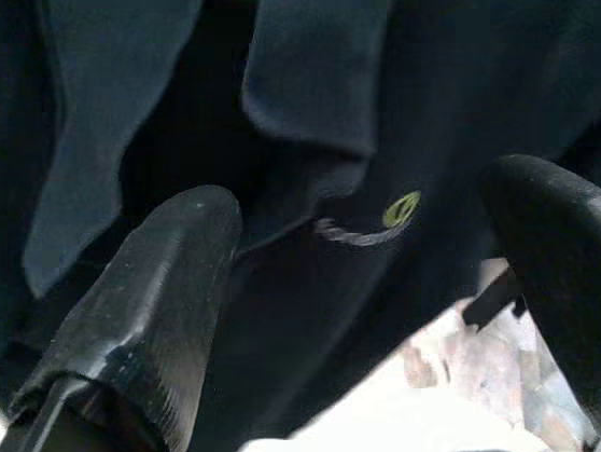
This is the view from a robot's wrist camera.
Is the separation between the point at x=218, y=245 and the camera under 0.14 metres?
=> yes
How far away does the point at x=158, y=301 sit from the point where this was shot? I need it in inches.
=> approx. 2.4 inches
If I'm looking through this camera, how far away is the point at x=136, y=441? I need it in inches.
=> approx. 2.4 inches
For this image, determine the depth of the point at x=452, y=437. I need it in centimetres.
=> approx. 91.3 centimetres
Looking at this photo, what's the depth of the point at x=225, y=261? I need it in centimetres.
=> approx. 8.7 centimetres
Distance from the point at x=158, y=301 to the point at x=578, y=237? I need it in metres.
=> approx. 0.066 metres
